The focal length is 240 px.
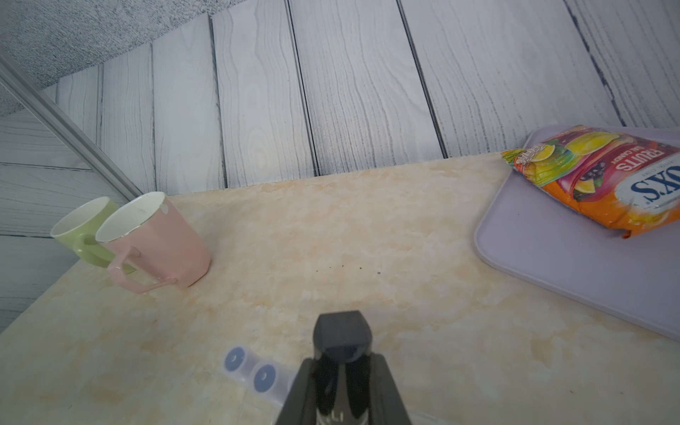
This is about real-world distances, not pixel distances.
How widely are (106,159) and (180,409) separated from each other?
56.4 cm

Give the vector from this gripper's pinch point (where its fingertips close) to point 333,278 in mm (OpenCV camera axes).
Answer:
(-4, 5, 179)

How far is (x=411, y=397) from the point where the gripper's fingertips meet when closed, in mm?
128

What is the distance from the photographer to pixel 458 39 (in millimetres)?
303

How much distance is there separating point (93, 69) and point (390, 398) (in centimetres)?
66.0

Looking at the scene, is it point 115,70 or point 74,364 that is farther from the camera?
point 115,70

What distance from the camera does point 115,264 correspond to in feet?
0.79

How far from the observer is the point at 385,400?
0.07m

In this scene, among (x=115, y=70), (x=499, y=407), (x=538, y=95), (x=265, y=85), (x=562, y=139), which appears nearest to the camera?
(x=499, y=407)

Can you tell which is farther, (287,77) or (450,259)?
(287,77)

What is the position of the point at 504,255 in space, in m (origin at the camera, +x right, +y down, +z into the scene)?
(0.165, 0.027, 0.235)

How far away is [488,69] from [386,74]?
13.1cm

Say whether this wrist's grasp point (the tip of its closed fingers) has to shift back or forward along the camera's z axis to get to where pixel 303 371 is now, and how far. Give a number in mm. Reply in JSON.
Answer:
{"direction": "back", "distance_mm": 18}

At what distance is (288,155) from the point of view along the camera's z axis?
44.3 cm

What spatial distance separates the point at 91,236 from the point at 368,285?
0.38m

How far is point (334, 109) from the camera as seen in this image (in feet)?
1.25

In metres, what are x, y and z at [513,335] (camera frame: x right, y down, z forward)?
(0.143, 0.082, 0.192)

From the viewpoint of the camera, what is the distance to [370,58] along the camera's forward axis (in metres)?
0.34

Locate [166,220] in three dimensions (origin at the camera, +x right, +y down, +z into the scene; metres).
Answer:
(-0.197, -0.007, 0.275)

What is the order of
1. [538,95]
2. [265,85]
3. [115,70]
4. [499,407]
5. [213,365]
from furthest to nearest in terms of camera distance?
[115,70] > [265,85] > [538,95] > [213,365] > [499,407]

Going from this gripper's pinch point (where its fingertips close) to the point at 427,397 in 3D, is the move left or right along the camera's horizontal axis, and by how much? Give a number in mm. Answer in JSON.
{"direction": "right", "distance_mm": 68}

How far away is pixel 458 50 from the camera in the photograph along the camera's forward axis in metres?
0.31

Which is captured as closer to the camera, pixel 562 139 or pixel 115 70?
pixel 562 139

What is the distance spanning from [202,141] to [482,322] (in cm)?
51.9

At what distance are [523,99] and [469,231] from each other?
0.20m

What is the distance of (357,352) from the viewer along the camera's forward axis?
7.4cm

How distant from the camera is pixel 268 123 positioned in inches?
16.36
